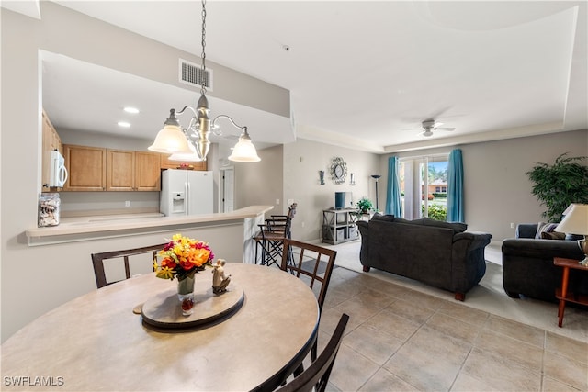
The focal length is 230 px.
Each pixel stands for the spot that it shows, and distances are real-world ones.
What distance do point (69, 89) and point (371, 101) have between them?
371 centimetres

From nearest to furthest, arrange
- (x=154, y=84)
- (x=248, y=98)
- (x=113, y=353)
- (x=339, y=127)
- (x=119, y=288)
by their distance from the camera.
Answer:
(x=113, y=353)
(x=119, y=288)
(x=154, y=84)
(x=248, y=98)
(x=339, y=127)

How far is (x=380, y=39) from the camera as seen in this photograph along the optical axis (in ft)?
6.95

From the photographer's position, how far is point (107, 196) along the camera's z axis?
13.7 ft

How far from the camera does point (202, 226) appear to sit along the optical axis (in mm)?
2562

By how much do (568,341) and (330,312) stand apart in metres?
2.01

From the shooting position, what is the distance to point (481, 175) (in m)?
5.83

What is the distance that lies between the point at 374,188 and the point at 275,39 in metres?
6.35

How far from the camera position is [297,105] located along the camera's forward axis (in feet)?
12.5

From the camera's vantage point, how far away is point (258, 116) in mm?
3023

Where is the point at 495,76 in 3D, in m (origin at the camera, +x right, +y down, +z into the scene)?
(2.45, -1.45, 2.83)

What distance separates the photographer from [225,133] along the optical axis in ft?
13.2

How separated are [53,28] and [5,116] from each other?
2.45ft

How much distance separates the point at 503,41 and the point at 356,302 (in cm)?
300

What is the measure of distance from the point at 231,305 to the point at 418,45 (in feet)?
8.83

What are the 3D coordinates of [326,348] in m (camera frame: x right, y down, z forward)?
(0.08, 0.39, 0.60)

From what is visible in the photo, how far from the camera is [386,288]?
310 cm

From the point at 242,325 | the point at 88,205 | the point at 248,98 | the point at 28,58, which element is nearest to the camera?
the point at 242,325

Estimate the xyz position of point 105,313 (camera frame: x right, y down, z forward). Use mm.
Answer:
(-826, 515, 1021)

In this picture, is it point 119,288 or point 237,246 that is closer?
point 119,288

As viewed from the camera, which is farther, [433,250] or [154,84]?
[433,250]

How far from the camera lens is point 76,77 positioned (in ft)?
6.71

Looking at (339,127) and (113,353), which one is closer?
(113,353)
